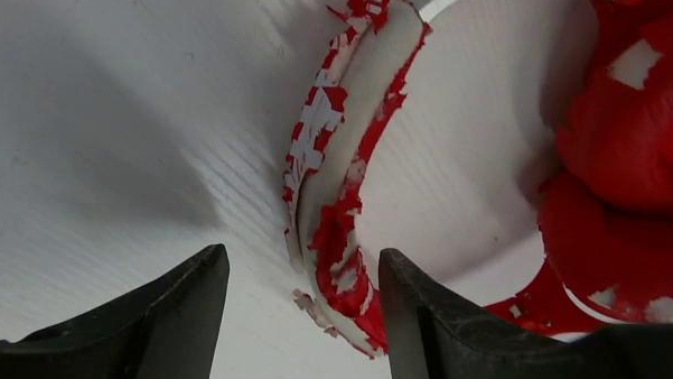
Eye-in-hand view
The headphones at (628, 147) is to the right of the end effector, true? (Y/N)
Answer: Y
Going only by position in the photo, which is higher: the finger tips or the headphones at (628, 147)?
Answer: the headphones at (628, 147)
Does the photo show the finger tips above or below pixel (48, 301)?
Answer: above
